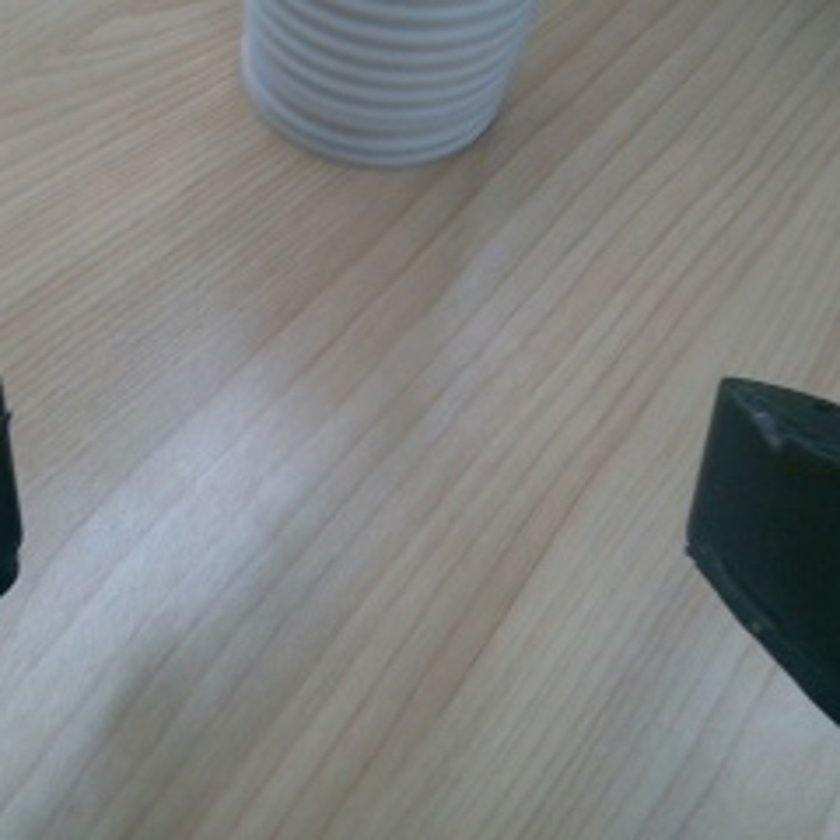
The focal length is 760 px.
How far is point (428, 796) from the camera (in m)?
0.134
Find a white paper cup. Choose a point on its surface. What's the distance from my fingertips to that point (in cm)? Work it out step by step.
Where the fingertips would meet: pixel (372, 470), depth ≈ 11.4 cm
White paper cup: pixel (372, 75), depth ≈ 17.2 cm
Forward = object depth - fingertip depth = 17.2 - 11.4 = 5.8 cm
Right of the fingertips ≈ 0.5 cm
Down from the fingertips ≈ -8.6 cm
Straight-line distance = √(forward² + right² + down²) = √(5.8² + 0.5² + (-8.6)²) = 10.4 cm
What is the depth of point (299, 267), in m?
0.182
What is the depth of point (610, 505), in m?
0.160
